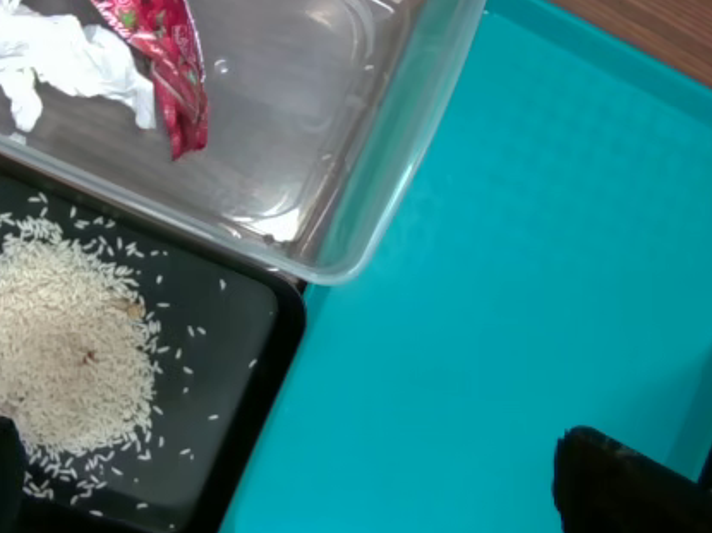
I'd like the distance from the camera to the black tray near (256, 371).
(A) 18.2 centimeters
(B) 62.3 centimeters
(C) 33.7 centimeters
(C) 33.7 centimeters
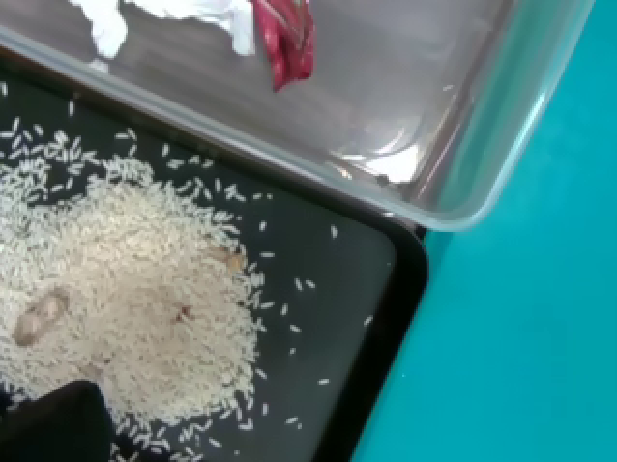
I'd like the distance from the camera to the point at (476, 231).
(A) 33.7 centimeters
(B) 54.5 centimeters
(A) 33.7 centimeters
